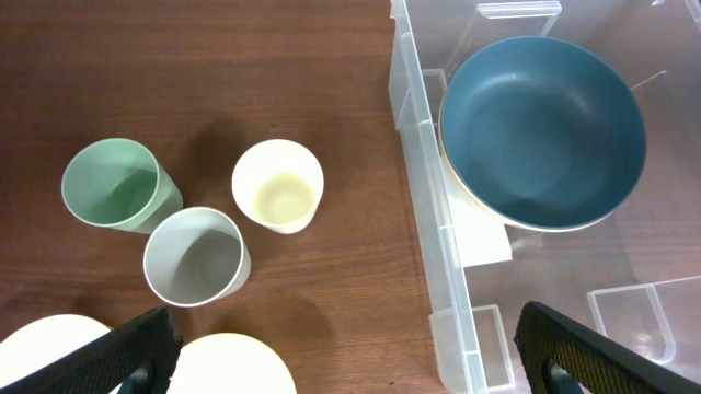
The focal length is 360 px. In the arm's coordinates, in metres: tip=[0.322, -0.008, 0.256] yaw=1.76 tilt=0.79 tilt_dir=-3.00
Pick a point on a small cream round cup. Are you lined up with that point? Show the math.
Small cream round cup: at (195, 255)
Spot straight below the gripper: (336, 320)
Offset right in the picture ≈ -0.139 m
Offset up in the picture ≈ 0.058 m
Picture right, in the arm's axes = (cos(yaw), sin(yaw)) = (cos(1.76), sin(1.76)) = (-0.188, 0.982)
Picture up, in the arm's axes = (-sin(yaw), cos(yaw)) = (-0.982, -0.188)
Move = offset right * picture right + offset up * picture up = -0.139 * (-0.188, 0.982) + 0.058 * (-0.982, -0.188) = (-0.031, -0.147) m
Target = tip + move = (0.322, -0.008) + (-0.031, -0.147) = (0.291, -0.155) m
Distance to move = sqrt((-0.031)^2 + (-0.147)^2) = 0.150 m
Lined up (within 0.02 m)? 0.150 >= 0.02, so no
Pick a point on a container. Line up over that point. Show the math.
Container: at (615, 271)
Spot straight below the gripper: (336, 320)
Offset right in the picture ≈ 0.300 m
Offset up in the picture ≈ 0.051 m
Picture right, in the arm's axes = (cos(yaw), sin(yaw)) = (cos(1.76), sin(1.76)) = (-0.188, 0.982)
Picture up, in the arm's axes = (-sin(yaw), cos(yaw)) = (-0.982, -0.188)
Move = offset right * picture right + offset up * picture up = 0.300 * (-0.188, 0.982) + 0.051 * (-0.982, -0.188) = (-0.106, 0.285) m
Target = tip + move = (0.322, -0.008) + (-0.106, 0.285) = (0.216, 0.277) m
Distance to move = sqrt((-0.106)^2 + 0.285^2) = 0.304 m
Lined up before the move (within 0.02 m)? 0.304 >= 0.02, so no
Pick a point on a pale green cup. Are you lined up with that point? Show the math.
Pale green cup: at (123, 196)
Spot straight below the gripper: (336, 320)
Offset right in the picture ≈ -0.215 m
Offset up in the picture ≈ 0.114 m
Picture right, in the arm's axes = (cos(yaw), sin(yaw)) = (cos(1.76), sin(1.76)) = (-0.188, 0.982)
Picture up, in the arm's axes = (-sin(yaw), cos(yaw)) = (-0.982, -0.188)
Move = offset right * picture right + offset up * picture up = -0.215 * (-0.188, 0.982) + 0.114 * (-0.982, -0.188) = (-0.072, -0.233) m
Target = tip + move = (0.322, -0.008) + (-0.072, -0.233) = (0.250, -0.241) m
Distance to move = sqrt((-0.072)^2 + (-0.233)^2) = 0.244 m
Lined up (within 0.02 m)? 0.244 >= 0.02, so no
